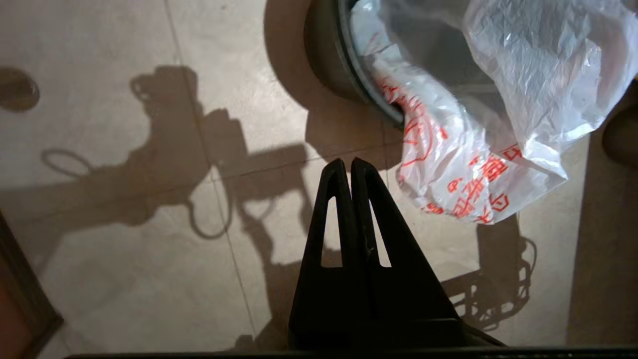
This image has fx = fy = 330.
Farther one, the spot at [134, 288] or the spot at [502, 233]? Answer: The spot at [502, 233] lies farther out.
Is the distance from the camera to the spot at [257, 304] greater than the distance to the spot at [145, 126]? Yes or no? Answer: Yes.
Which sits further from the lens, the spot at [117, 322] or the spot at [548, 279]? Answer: Farther: the spot at [548, 279]
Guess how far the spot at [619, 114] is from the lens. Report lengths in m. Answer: Somewhere near 0.689 m.
